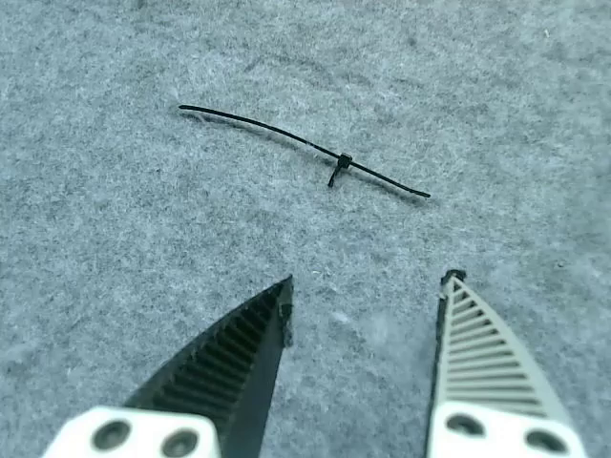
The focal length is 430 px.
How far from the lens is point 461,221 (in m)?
0.156

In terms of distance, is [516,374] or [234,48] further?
[234,48]

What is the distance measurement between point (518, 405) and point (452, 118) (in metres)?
0.117

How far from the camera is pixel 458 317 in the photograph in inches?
4.20

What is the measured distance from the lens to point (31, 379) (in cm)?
17.0

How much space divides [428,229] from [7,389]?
176 millimetres

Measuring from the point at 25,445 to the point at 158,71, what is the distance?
6.38 inches

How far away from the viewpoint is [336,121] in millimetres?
174

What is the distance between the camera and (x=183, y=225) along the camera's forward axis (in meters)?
0.175

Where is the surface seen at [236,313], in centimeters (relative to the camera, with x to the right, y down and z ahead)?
(-1.9, 2.3, 11.7)

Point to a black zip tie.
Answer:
(339, 164)

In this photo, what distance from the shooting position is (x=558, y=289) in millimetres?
146

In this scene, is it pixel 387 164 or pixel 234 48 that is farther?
pixel 234 48

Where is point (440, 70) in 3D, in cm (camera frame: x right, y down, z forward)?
(5.4, -6.3, 17.2)

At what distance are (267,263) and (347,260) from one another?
1.21 inches

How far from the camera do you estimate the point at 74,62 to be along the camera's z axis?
0.204m

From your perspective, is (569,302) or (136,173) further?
(136,173)

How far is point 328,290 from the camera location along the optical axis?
0.159 m
